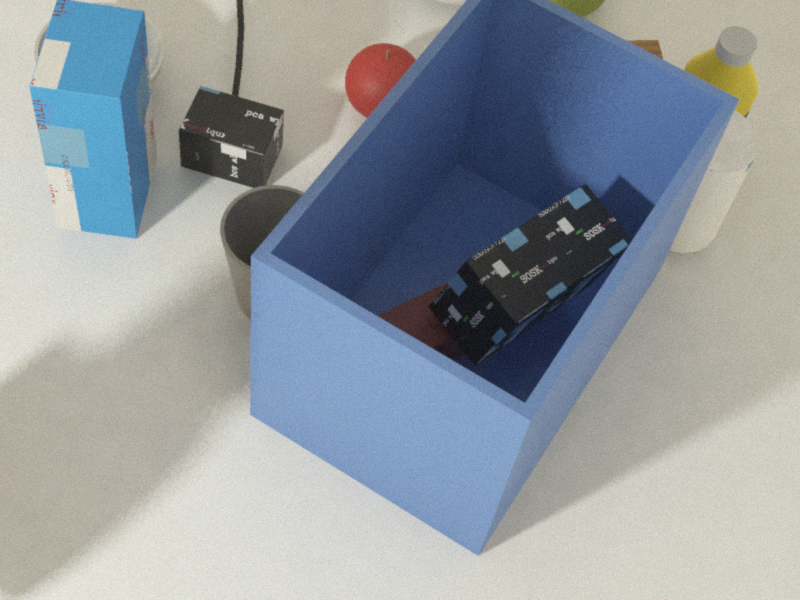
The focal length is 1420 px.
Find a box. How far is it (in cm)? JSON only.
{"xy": [231, 137], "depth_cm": 113.8}
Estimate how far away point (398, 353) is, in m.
0.87
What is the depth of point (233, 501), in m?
1.03
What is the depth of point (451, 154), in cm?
116.9
